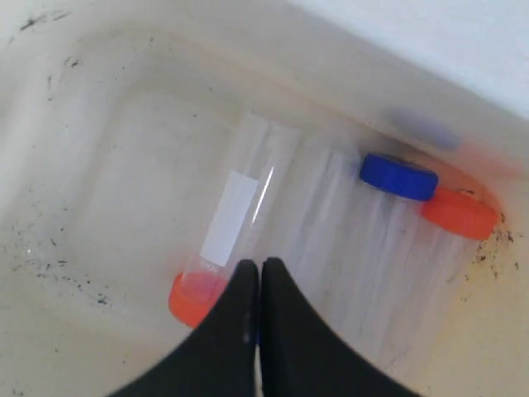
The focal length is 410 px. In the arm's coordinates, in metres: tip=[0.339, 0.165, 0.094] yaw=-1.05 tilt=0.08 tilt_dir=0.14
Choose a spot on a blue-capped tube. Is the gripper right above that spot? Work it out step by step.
Blue-capped tube: pixel (398, 175)
Spot straight below the gripper: (253, 193)
Offset right in the picture ≈ 0.065 m
Offset up in the picture ≈ 0.017 m
Picture right, in the arm's axes = (cos(yaw), sin(yaw)) = (cos(-1.05), sin(-1.05)) = (0.498, -0.867)
Picture up, in the arm's axes = (-sin(yaw), cos(yaw)) = (0.867, 0.498)
Move = offset right × picture right + offset up × picture up = 0.065 × (0.498, -0.867) + 0.017 × (0.867, 0.498) = (0.047, -0.048) m
Goal = tip + move = (0.339, 0.165) + (0.047, -0.048) = (0.386, 0.117) m
Distance to move = √(0.047² + (-0.048)²) = 0.067 m
Lined up (within 0.02 m)? 0.067 ≥ 0.02, so no
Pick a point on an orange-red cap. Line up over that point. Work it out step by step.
Orange-red cap: pixel (192, 300)
Spot straight below the gripper: (253, 193)
Offset right in the picture ≈ -0.029 m
Offset up in the picture ≈ -0.044 m
Picture right, in the arm's axes = (cos(yaw), sin(yaw)) = (cos(-1.05), sin(-1.05)) = (0.498, -0.867)
Picture up, in the arm's axes = (-sin(yaw), cos(yaw)) = (0.867, 0.498)
Move = offset right × picture right + offset up × picture up = -0.029 × (0.498, -0.867) + (-0.044) × (0.867, 0.498) = (-0.053, 0.003) m
Goal = tip + move = (0.339, 0.165) + (-0.053, 0.003) = (0.286, 0.168) m
Distance to move = √((-0.053)² + 0.003²) = 0.053 m
Lined up already (within 0.02 m)? 0.053 ≥ 0.02, so no
